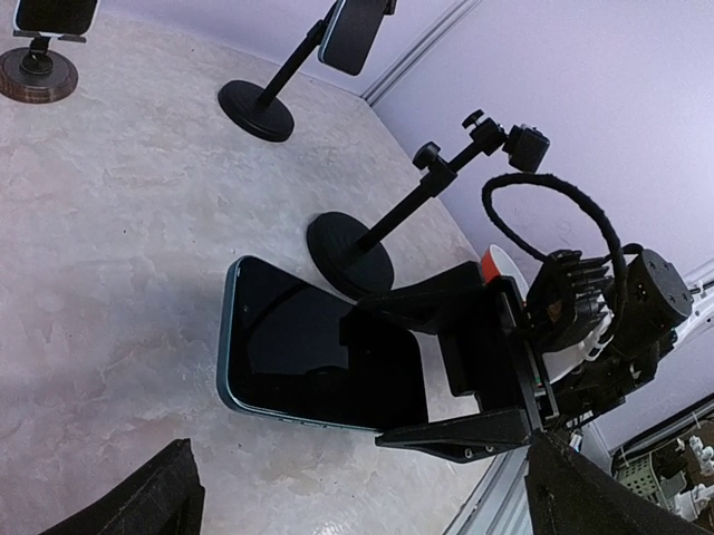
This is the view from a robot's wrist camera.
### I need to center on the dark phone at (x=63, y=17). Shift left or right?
Left.

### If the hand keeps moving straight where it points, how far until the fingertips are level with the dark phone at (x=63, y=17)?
21.5cm.

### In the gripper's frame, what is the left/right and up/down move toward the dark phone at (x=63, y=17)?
Left by 23.8cm / up by 17.8cm.

